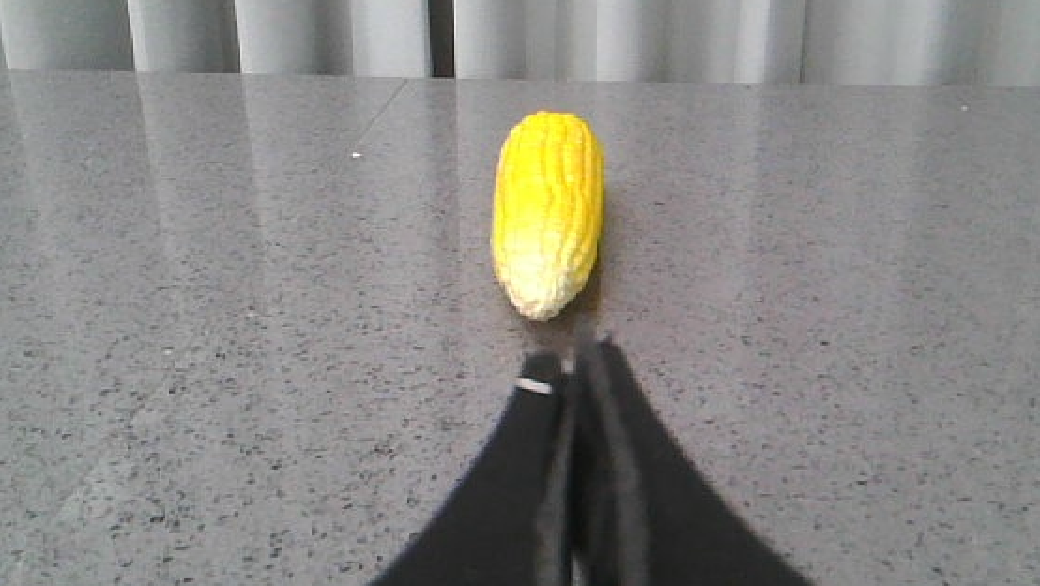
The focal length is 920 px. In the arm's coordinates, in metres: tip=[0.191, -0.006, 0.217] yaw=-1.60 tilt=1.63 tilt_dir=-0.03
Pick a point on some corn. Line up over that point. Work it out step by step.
Corn: pixel (549, 215)
Where the gripper would land: below the image
Error right in the image ~ -0.012 m
Error up in the image ~ 0.242 m
Image right, in the arm's axes = (cos(yaw), sin(yaw)) = (cos(-1.60), sin(-1.60)) = (-0.029, -1.000)
Image up, in the arm's axes = (-sin(yaw), cos(yaw)) = (1.000, -0.029)
Move = error right * image right + error up * image up = -0.012 * (-0.029, -1.000) + 0.242 * (1.000, -0.029) = (0.242, 0.005) m
Goal = tip + move = (0.191, -0.006) + (0.242, 0.005) = (0.433, -0.001) m
Distance to move = sqrt(0.242**2 + 0.005**2) = 0.242 m
Already lined up (within 0.02 m)? 0.242 >= 0.02, so no
